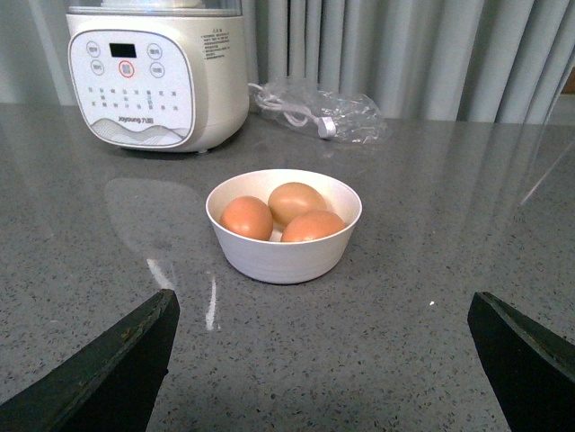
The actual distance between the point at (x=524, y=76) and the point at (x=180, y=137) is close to 600 mm.
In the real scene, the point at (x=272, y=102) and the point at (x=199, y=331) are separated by 510 mm, point to point.
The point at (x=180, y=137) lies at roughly 439 mm from the camera.
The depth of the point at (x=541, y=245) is 314 mm.
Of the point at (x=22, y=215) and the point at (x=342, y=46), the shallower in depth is the point at (x=22, y=215).
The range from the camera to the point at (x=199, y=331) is 225 mm.
